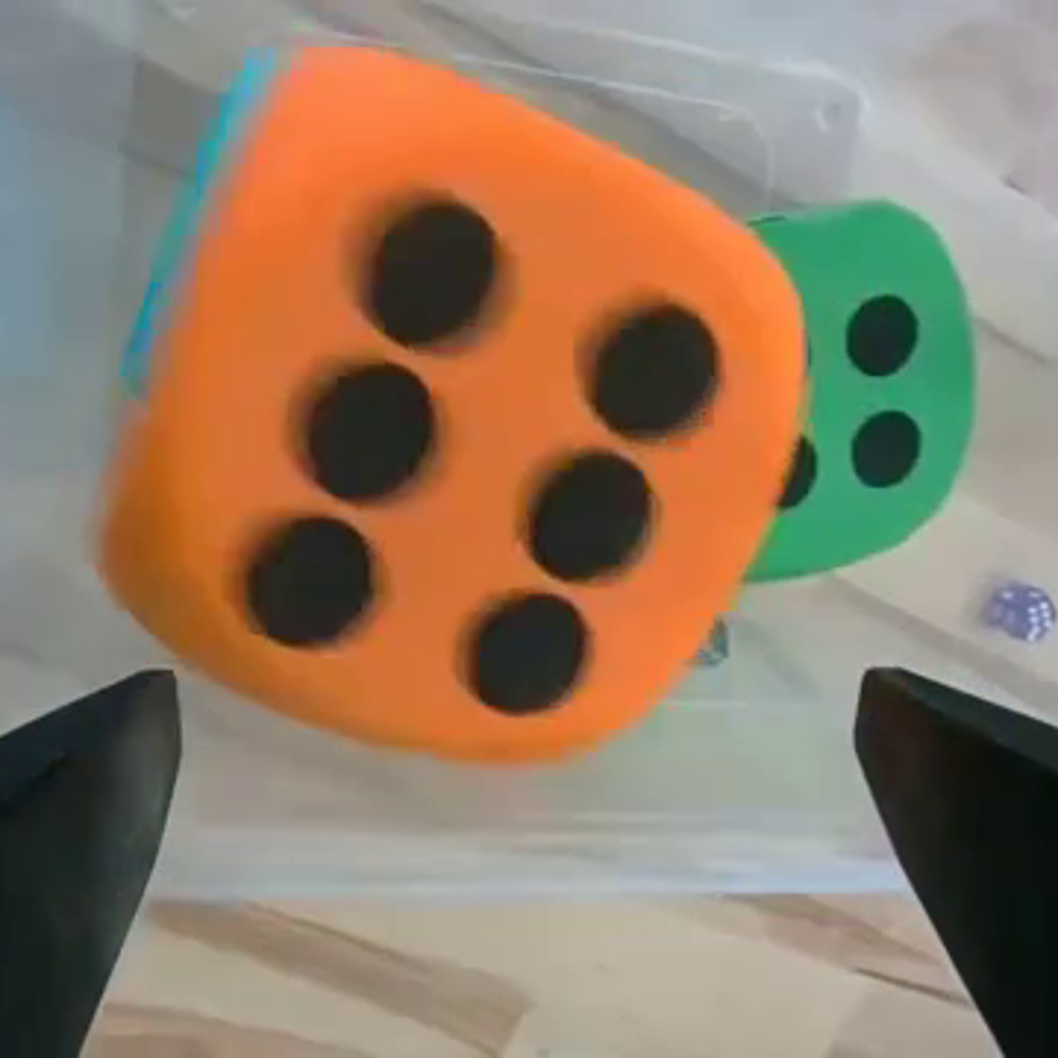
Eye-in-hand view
**Stretching a string straight from the camera to each, which of the tiny purple die at (1024, 612) or the orange die at (454, 454) needs more string?
1: the orange die
2: the tiny purple die**
2

**Sliding the camera sideways to centre the tiny purple die at (1024, 612), which way should it move, left or right?
1: left
2: right**
2

**If the green die at (880, 454) and the orange die at (454, 454) were towed in a line straight toward the camera, would the orange die at (454, 454) be in front?
1: yes
2: no**
1

**Suppose the tiny purple die at (1024, 612) and the orange die at (454, 454) trade spots. Would the tiny purple die at (1024, 612) then be the one farther left in the image?
1: no
2: yes**
2

